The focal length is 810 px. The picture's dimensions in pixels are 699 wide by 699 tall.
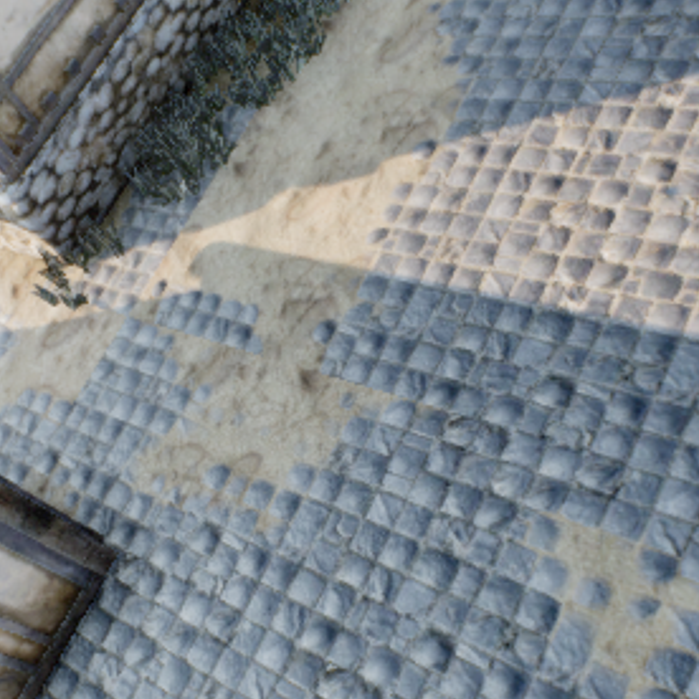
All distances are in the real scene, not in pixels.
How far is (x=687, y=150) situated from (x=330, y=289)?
291 centimetres

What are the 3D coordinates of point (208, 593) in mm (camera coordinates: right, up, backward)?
(-1089, -1878, -5933)

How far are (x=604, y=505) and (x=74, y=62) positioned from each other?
21.6ft

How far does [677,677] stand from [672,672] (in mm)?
36

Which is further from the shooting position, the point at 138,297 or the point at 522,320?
the point at 138,297

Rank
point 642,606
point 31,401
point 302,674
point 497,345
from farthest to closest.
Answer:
point 31,401, point 497,345, point 302,674, point 642,606

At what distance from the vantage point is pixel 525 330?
6298 millimetres

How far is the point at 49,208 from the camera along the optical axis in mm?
8157

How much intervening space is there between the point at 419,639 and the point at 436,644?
4.8 inches

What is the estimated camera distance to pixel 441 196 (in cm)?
730

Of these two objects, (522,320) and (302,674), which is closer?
(302,674)

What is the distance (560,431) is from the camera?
577 cm

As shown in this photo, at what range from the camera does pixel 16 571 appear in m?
5.53

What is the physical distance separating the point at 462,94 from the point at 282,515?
427 cm

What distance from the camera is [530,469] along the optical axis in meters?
5.68

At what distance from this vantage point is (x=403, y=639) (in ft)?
17.4

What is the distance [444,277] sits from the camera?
682 cm

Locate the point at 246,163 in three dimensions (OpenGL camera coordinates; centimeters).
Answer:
(-111, 187, -845)

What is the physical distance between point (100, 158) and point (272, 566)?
499cm

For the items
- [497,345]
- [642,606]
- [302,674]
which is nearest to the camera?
[642,606]

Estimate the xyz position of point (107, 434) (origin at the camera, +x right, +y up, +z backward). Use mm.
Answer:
(-2233, -795, -7130)

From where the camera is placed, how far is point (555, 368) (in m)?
6.05
